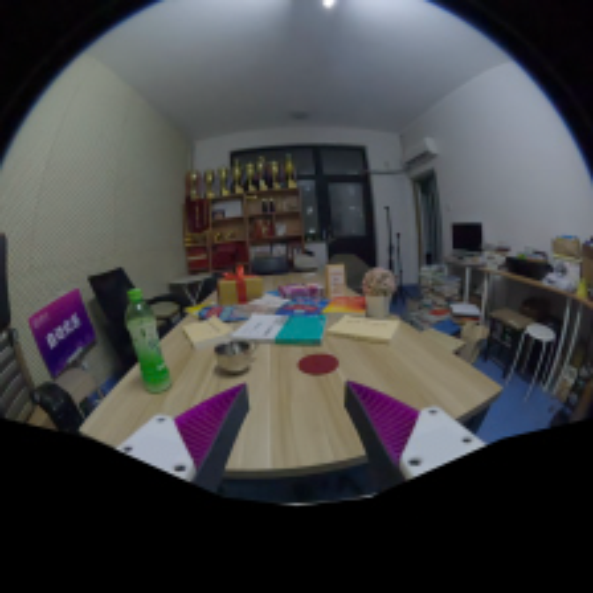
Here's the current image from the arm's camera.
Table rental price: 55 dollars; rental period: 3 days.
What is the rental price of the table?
55 dollars
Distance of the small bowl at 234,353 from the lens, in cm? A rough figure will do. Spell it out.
Forty-nine centimetres.
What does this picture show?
It shows a gripper in front of a wooden table with assorted items on it, in a cluttered office-like room.
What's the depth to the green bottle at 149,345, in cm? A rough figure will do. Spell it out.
Thirty-seven centimetres.
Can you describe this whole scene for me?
A wide fisheye view shows a room with a light wooden table in the middle, holding a bottle, a metal bowl, a red disc, papers and a potted bouquet. Behind it are shelves topped with a row of gold trophies and a dark-framed window area. A cluttered desk with a monitor runs along the right side, and two gripper fingers with purple ridged pads reach in from the bottom.
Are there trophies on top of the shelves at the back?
Yes, a row of gold trophies stands on top of the shelves.
